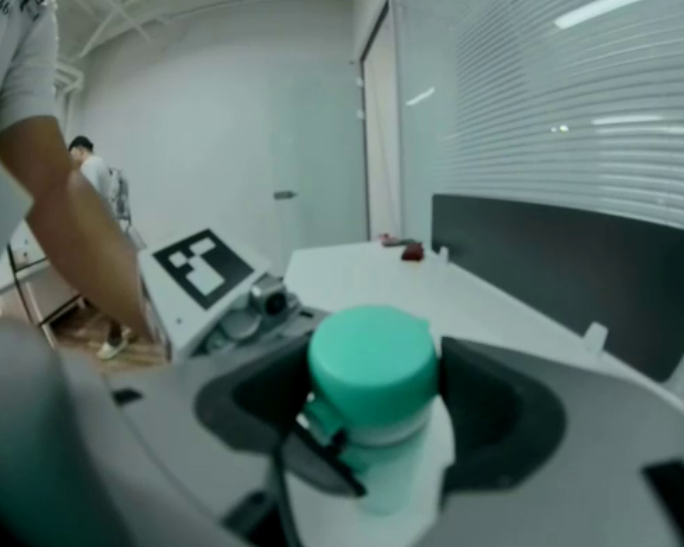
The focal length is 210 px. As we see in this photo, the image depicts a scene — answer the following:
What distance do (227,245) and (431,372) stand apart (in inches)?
6.06

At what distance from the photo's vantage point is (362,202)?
2063 mm

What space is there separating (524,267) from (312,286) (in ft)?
1.959

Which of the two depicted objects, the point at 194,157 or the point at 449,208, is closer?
the point at 449,208

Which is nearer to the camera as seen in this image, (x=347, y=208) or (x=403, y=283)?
(x=403, y=283)

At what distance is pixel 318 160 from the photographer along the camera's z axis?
6.188 ft

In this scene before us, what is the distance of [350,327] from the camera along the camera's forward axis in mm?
97

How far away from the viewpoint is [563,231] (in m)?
0.268

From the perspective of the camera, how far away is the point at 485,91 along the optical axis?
0.376 m

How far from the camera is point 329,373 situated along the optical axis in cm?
8.0

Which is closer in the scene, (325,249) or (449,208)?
(449,208)

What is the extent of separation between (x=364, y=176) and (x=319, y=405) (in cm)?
215.8

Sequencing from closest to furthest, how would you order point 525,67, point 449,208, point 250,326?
point 250,326, point 525,67, point 449,208

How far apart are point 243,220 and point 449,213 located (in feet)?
6.788

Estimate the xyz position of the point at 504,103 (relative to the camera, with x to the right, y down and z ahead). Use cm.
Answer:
(42.3, -43.7, 33.4)

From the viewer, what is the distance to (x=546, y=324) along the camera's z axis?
1.084 ft

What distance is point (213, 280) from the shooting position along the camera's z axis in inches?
5.05

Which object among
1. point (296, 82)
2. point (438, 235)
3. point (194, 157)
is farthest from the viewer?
point (194, 157)

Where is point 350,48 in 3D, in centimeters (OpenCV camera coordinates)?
(0.2, -242.4, 149.0)

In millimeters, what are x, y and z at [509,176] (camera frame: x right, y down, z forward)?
(436, -244, 402)

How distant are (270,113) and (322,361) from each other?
2.393 metres

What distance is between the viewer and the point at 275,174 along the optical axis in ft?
6.315

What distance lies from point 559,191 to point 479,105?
37.0 cm
